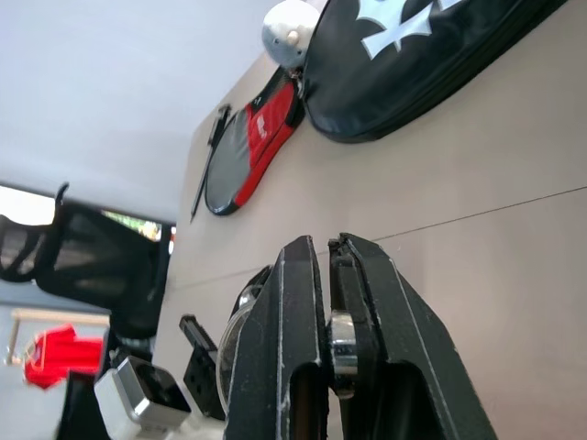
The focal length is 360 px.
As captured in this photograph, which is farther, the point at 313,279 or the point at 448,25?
the point at 448,25

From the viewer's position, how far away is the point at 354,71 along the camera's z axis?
33.3cm

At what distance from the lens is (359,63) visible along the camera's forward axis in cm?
33.0

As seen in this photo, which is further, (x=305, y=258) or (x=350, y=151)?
(x=350, y=151)

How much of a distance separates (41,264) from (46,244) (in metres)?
0.09

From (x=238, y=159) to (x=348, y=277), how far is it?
49.7 cm

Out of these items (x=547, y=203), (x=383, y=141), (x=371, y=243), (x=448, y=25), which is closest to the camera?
(x=371, y=243)

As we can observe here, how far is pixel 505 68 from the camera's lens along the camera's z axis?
23.4cm

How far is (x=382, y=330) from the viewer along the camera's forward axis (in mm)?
62

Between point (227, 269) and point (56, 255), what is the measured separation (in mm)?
932

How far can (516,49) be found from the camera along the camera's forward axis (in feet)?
0.76

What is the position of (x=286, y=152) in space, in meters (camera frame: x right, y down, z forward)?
(-0.003, -0.085, 0.465)

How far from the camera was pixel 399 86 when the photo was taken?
28.5cm

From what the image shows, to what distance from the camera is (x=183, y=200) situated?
81.3 centimetres

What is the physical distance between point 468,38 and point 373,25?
10.9 centimetres

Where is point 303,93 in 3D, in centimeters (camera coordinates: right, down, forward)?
(1.7, -14.5, 41.9)

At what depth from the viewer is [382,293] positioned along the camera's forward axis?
69 millimetres

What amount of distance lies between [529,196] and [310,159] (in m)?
0.24

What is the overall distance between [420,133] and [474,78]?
0.05 metres

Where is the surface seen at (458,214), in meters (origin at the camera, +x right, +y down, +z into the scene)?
(0.109, -0.003, 0.232)

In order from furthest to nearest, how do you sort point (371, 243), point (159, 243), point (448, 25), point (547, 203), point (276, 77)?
point (159, 243) > point (276, 77) > point (448, 25) > point (547, 203) > point (371, 243)

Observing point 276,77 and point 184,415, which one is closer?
point 184,415

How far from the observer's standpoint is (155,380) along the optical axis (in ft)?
0.74
